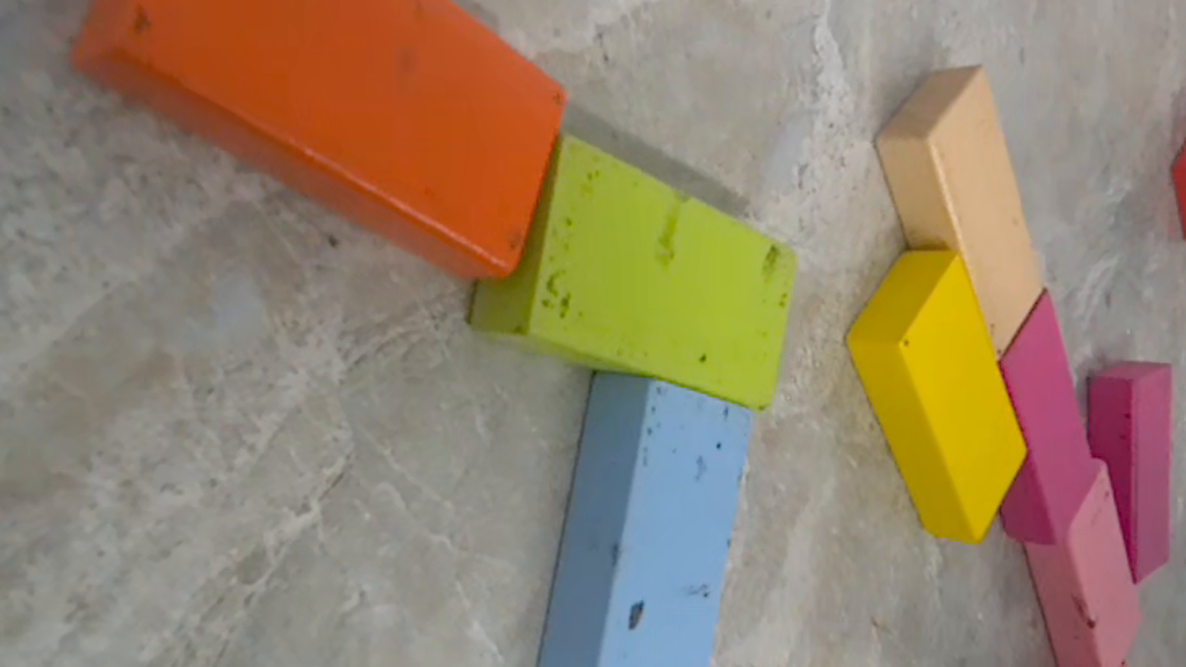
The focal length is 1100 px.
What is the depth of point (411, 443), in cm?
16.4
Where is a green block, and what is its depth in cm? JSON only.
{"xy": [648, 290], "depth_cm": 17.5}
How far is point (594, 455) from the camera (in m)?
0.184
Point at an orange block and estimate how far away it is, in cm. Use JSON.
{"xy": [256, 25], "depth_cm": 12.8}
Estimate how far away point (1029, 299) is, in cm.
26.7
